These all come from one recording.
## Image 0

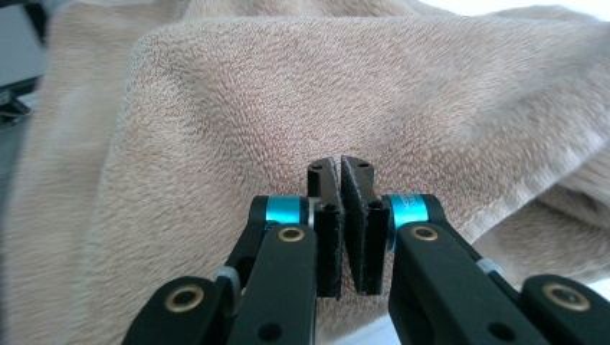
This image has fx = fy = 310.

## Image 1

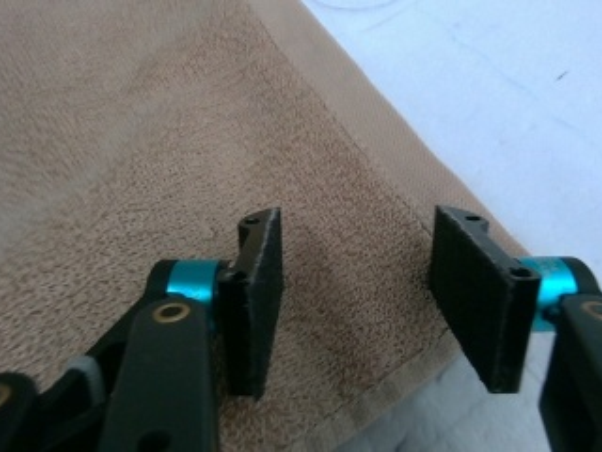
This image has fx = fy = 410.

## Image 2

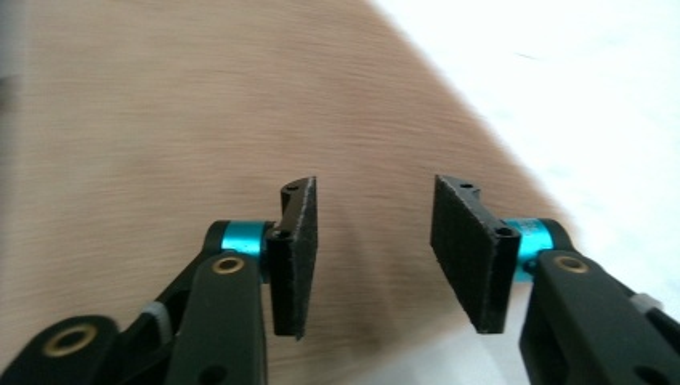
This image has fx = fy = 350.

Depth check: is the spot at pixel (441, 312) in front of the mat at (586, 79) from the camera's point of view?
Yep
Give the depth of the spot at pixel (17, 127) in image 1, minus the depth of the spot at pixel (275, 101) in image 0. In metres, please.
-0.041
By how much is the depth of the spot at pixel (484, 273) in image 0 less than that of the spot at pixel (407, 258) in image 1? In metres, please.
0.051
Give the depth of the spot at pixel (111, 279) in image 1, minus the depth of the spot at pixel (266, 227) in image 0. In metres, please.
0.022
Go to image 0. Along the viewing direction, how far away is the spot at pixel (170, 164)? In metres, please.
0.178
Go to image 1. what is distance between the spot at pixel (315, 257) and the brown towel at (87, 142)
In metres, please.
0.094
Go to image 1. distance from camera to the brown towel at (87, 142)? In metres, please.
0.148
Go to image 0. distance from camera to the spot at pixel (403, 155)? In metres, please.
0.174
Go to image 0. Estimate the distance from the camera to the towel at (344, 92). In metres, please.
0.206
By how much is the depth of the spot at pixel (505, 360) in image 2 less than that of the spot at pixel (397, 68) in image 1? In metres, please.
0.046
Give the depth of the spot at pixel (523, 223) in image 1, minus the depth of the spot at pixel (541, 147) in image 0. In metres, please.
-0.037
